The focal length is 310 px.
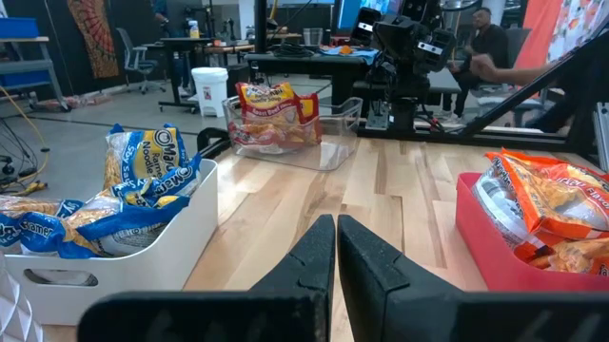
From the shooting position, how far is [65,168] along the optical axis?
268.9 cm

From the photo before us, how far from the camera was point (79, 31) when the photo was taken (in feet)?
15.263

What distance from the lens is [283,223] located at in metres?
0.410

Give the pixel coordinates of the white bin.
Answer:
(143,249)

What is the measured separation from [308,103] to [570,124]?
58.1 cm

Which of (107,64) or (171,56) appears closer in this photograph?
(171,56)

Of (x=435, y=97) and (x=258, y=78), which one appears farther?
(x=258, y=78)

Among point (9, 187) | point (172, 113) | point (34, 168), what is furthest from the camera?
point (172, 113)

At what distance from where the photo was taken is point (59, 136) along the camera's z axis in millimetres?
3487

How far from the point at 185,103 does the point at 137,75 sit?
1799 mm

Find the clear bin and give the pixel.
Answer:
(284,133)

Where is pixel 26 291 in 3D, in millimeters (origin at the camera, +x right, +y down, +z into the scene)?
(-222, 93, 242)

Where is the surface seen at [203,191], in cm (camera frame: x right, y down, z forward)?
(-11.3, 1.9, 33.4)

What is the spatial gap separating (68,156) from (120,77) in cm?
305.7

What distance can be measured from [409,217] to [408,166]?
0.591ft

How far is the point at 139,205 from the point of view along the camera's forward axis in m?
0.276

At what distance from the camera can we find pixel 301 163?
58.6 cm

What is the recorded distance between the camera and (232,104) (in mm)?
623

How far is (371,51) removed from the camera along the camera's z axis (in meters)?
1.163
